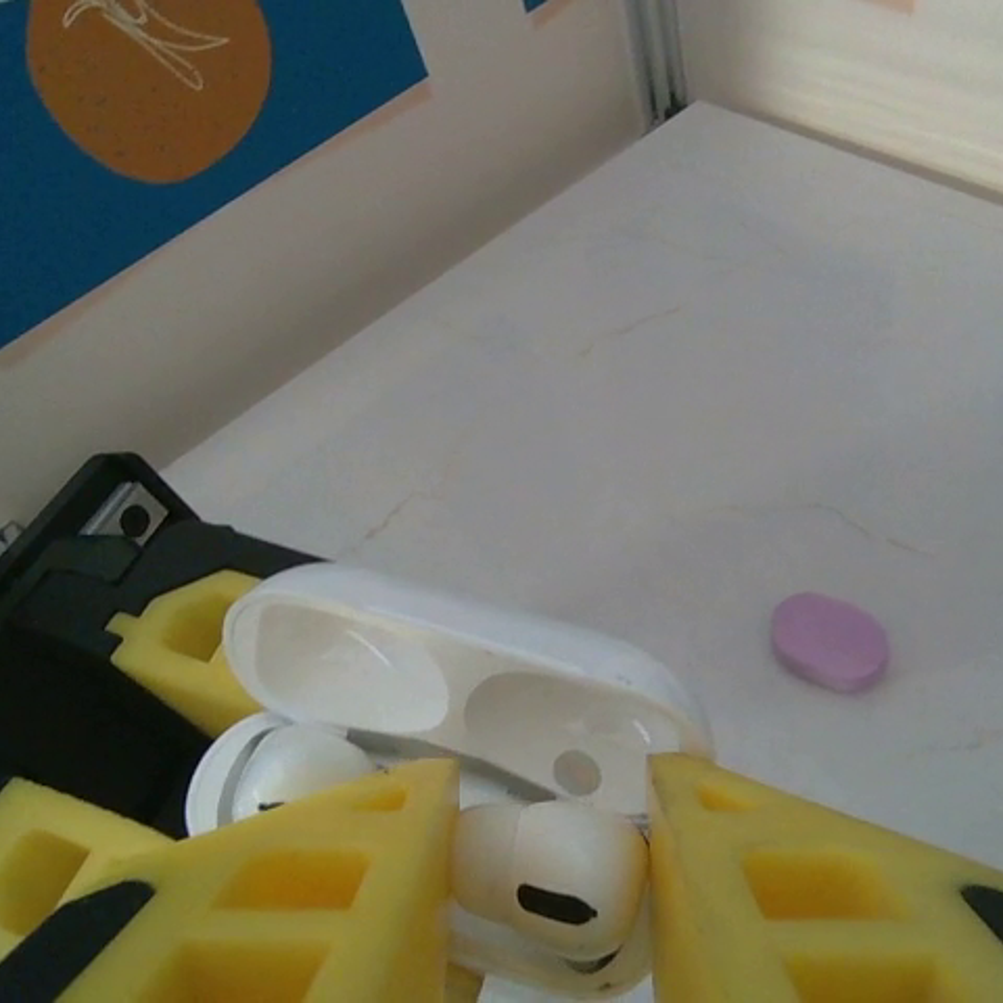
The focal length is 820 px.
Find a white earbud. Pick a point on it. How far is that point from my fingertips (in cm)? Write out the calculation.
Where the fingertips would meet: pixel (550, 795), depth: about 9.4 cm
White earbud: pixel (554, 868), depth: about 7.6 cm
Forward = object depth - fingertip depth = 7.6 - 9.4 = -1.8 cm
Right of the fingertips: about 0.0 cm
Down from the fingertips: about 0.1 cm
Distance = sqrt(forward^2 + right^2 + down^2) = sqrt((-1.8)^2 + 0.0^2 + 0.1^2) = 1.8 cm
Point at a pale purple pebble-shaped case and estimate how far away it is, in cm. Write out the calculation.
Position in the image: (828, 642)
Opposite edges: (771, 623), (886, 661)
Size in the image = sqrt((886 - 771)^2 + (661 - 623)^2) = 121 px
True size: about 5.8 cm
Depth = focal length * true size / size in the image = 820 * 5.8 / 121 = 39.3 cm
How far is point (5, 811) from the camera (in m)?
0.10
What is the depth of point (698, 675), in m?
0.45
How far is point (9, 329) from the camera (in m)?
0.59
